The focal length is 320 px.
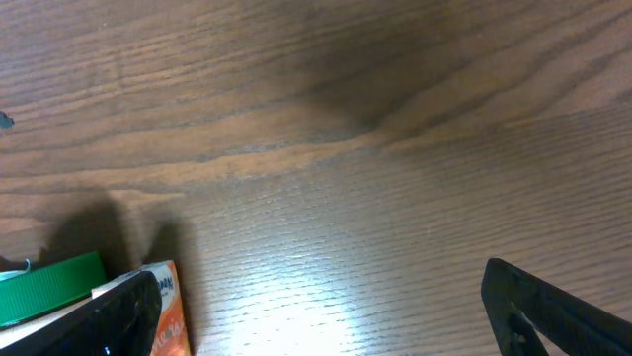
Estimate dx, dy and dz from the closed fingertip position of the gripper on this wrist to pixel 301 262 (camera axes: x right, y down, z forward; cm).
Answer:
(-0.7, 2.3, 12.0)

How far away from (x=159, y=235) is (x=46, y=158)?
0.103m

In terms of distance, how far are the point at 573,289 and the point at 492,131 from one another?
111mm

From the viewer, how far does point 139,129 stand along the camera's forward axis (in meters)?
0.225

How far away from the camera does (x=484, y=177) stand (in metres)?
0.203

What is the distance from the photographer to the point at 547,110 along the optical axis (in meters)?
0.199

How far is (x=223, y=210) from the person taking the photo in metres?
0.220

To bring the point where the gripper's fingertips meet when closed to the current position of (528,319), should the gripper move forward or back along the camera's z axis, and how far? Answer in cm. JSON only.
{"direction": "back", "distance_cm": 1.9}

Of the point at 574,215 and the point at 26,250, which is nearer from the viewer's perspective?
the point at 574,215

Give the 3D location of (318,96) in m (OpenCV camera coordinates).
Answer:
(0.004, -0.053, 0.213)

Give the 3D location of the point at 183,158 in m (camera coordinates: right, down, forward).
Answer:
(-0.090, -0.012, 0.222)

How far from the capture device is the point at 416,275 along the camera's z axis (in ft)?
0.682

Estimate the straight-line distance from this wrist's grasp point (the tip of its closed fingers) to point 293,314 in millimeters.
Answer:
135

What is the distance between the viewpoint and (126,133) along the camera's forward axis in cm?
22.6

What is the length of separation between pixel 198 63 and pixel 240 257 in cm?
13.6

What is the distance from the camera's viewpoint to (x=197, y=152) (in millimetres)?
221

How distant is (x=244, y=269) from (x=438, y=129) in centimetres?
15.9

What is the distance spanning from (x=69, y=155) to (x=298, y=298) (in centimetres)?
19.3

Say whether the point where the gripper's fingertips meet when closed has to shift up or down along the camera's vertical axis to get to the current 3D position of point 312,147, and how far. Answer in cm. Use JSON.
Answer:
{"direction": "up", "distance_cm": 5.4}

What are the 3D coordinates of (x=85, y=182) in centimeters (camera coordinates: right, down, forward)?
(-16.4, 0.4, 22.9)

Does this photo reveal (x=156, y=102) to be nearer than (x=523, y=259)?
No

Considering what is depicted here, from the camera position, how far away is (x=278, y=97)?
8.47 inches

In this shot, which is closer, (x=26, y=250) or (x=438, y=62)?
(x=438, y=62)

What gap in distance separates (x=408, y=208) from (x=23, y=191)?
277 millimetres

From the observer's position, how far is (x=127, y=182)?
0.226m
